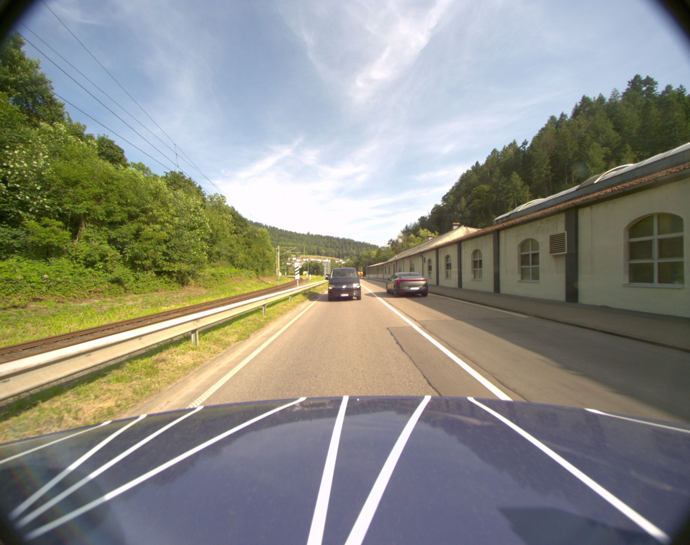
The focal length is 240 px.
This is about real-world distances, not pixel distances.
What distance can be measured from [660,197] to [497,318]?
220 inches

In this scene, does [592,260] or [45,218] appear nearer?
[592,260]

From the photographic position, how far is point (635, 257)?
7.81 m

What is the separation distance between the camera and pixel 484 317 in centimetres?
871

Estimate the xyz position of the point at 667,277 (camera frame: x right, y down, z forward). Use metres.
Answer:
(9.50, 0.06, 7.17)

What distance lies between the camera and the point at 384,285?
32.1 metres

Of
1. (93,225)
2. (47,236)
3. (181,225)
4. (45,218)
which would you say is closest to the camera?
(47,236)

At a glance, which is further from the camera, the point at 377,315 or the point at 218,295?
the point at 218,295

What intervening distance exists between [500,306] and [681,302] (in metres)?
4.69

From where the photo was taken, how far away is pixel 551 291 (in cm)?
1088

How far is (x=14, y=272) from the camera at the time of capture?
13.9 m

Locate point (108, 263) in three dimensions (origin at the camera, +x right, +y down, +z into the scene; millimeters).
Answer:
(-16147, -762, 16440)

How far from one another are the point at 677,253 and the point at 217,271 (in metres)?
38.9

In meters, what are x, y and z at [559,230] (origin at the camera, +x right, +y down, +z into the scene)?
(9.20, -1.94, 10.46)

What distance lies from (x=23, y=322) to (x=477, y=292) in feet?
78.2

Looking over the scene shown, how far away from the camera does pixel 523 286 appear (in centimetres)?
1260

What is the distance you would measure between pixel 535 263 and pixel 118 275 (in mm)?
25983

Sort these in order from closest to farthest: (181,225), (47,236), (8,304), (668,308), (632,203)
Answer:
(668,308), (632,203), (8,304), (47,236), (181,225)

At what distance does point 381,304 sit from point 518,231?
325 inches

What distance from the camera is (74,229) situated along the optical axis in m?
17.3

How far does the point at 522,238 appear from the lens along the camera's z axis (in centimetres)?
1264

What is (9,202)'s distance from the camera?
1537cm

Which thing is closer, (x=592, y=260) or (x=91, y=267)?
(x=592, y=260)
